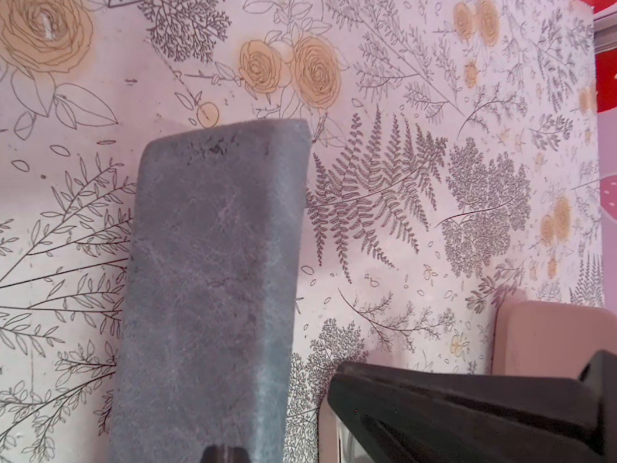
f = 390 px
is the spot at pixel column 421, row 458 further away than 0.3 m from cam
No
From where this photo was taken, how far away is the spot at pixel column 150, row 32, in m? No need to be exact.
0.17 m
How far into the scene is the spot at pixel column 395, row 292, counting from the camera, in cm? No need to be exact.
28 cm
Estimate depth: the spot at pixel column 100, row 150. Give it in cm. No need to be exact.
15 cm
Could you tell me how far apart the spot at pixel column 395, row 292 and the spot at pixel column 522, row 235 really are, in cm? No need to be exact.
19 cm
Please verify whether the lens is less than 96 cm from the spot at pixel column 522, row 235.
Yes
